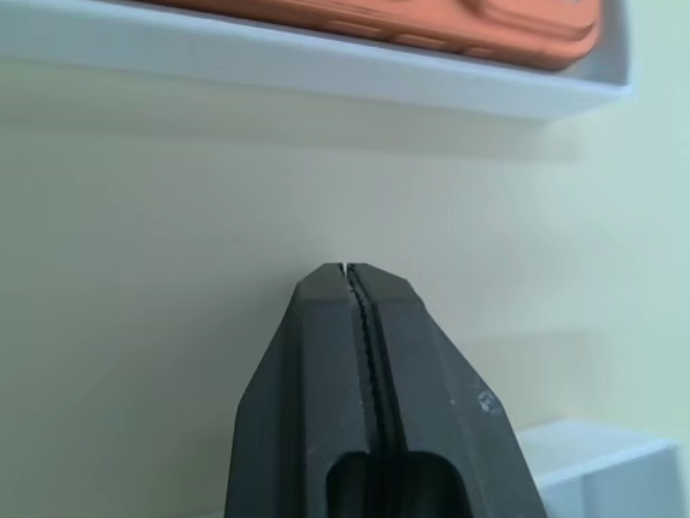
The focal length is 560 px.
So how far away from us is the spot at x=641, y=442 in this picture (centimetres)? Close to 11.7 cm.
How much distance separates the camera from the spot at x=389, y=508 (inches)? Estimated at 2.5 in.
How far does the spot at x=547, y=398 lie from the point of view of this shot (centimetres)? It's roughly 13.3 cm from the lens.
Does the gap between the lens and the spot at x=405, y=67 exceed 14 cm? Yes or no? no
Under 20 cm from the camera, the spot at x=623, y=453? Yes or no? yes
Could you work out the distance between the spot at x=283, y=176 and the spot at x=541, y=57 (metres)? About 0.059 m.
